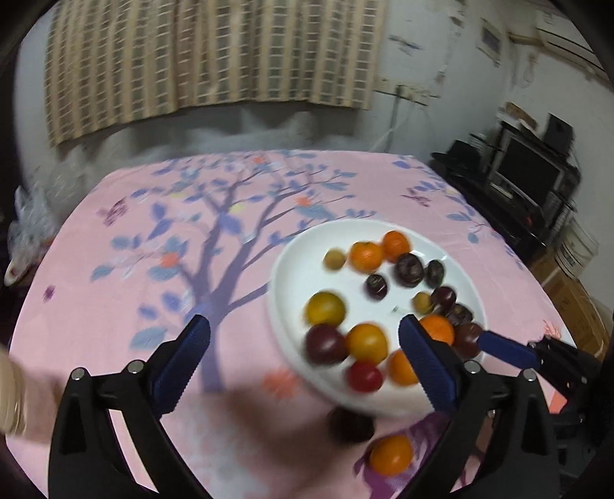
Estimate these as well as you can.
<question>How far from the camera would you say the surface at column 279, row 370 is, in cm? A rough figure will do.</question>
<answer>The depth is 19 centimeters.</answer>
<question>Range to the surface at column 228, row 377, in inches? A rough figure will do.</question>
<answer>Maybe 7 inches.</answer>
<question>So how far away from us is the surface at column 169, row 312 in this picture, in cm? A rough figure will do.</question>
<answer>The camera is 22 centimeters from the surface at column 169, row 312.</answer>
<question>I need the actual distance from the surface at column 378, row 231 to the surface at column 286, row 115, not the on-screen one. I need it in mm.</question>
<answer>I get 801 millimeters.</answer>
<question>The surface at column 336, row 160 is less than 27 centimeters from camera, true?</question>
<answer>Nope.</answer>
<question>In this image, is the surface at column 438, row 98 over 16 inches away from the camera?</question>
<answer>Yep.</answer>
